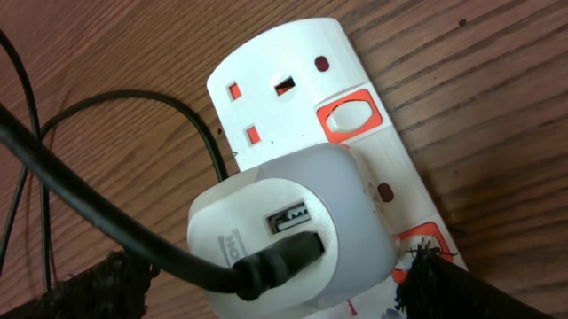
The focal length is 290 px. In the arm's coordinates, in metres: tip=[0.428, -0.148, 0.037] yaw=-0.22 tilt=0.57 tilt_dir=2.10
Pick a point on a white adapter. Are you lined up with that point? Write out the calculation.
White adapter: at (304, 193)
Where the gripper would land: (280, 263)
Error right in the picture ~ 0.012 m
Error up in the picture ~ 0.025 m
Picture right, in the arm's axes = (cos(yaw), sin(yaw)) = (cos(-0.22), sin(-0.22)) = (0.976, -0.218)
Picture up, in the arm's axes = (-sin(yaw), cos(yaw)) = (0.218, 0.976)
Move = error right * picture right + error up * picture up = 0.012 * (0.976, -0.218) + 0.025 * (0.218, 0.976) = (0.017, 0.022) m
Target = tip + move = (0.428, -0.148) + (0.017, 0.022) = (0.445, -0.126) m
Length of the move = sqrt(0.017**2 + 0.022**2) = 0.028 m
Lined up (within 0.02 m)? 0.028 >= 0.02, so no
